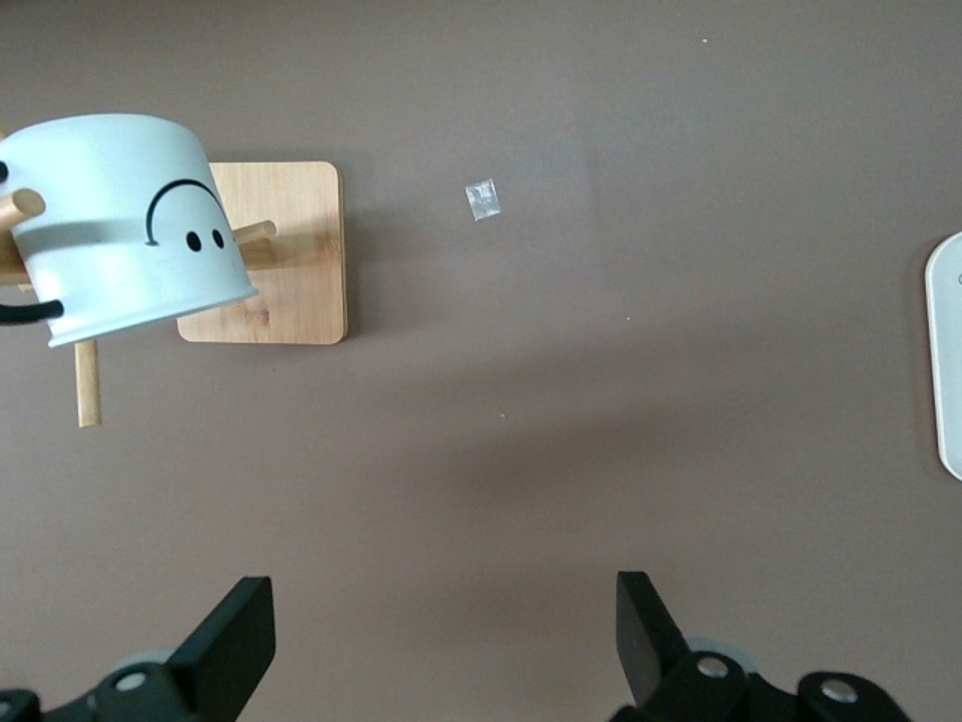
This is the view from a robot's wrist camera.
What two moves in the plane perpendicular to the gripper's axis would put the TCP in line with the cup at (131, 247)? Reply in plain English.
Move the gripper 14.2 cm left and 10.6 cm up.
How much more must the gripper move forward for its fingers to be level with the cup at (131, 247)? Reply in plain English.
Around 9.2 cm to go.
